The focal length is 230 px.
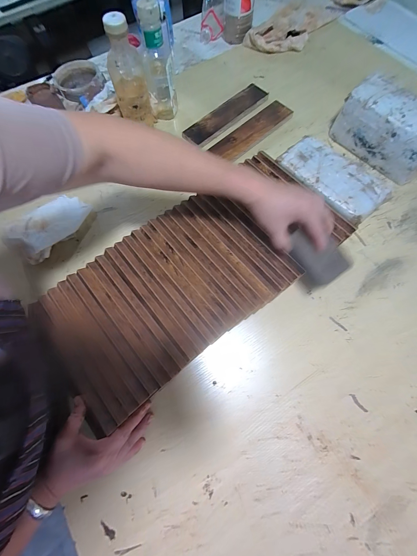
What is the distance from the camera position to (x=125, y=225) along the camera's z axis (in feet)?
1.65

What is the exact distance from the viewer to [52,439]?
317mm

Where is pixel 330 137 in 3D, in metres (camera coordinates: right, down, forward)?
(0.293, -0.344, 0.569)

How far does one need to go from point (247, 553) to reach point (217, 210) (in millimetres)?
530

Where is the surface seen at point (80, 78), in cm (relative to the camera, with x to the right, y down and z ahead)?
(-38.1, -58.9, 65.1)

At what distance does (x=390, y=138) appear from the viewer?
476 millimetres

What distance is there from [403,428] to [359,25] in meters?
1.05

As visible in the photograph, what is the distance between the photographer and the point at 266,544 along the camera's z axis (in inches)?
13.30

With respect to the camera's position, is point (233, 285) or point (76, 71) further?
point (76, 71)

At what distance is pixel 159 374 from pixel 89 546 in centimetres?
25.4

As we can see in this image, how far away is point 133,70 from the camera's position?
1.443 ft

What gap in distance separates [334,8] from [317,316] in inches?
37.31

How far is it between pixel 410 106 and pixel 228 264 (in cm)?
47.8

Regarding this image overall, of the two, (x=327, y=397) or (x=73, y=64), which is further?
(x=73, y=64)

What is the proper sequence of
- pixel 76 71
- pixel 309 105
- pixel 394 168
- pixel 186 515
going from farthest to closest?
1. pixel 76 71
2. pixel 309 105
3. pixel 394 168
4. pixel 186 515

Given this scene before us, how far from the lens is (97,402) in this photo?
343mm

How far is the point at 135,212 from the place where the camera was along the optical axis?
51.0 centimetres

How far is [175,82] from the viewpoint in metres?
0.64

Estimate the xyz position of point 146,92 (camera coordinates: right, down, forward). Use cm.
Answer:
(-14.0, -41.2, 49.5)

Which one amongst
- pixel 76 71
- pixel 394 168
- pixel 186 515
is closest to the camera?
pixel 186 515

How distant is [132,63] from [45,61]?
3.238 feet

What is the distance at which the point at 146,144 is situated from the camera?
267 millimetres
